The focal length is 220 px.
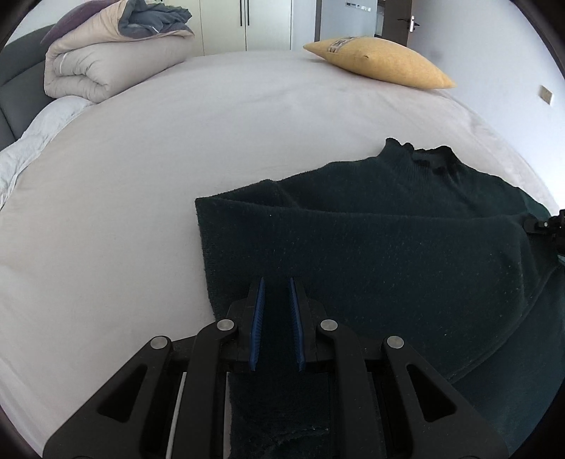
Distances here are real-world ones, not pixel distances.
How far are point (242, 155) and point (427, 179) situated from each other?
23.8 centimetres

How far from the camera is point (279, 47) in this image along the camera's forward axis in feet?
4.917

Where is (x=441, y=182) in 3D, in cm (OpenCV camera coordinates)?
(22.0, -5.8, 22.0)

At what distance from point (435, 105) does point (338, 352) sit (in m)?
0.709

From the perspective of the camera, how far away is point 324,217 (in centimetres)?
16.1

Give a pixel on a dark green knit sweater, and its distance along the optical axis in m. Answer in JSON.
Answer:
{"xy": [388, 240], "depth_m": 0.153}

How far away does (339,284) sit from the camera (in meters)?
0.133

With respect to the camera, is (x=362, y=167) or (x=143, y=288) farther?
(x=362, y=167)

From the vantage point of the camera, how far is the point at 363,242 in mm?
152

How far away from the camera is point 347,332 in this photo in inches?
2.85

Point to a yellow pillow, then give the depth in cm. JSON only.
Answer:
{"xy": [381, 61], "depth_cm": 42.7}

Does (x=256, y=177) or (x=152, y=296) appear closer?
(x=152, y=296)

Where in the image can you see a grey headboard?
[17,81]

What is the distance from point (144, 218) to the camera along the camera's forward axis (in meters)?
0.202

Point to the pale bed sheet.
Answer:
[159, 159]

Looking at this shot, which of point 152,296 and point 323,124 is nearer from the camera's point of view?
point 152,296

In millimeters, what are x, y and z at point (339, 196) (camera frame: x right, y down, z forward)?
(58, -27, 188)

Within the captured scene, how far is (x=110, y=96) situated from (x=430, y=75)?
1139 millimetres

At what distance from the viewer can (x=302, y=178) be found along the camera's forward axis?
0.205m

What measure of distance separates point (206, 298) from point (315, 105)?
1.280 ft

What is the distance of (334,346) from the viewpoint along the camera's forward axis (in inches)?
2.60
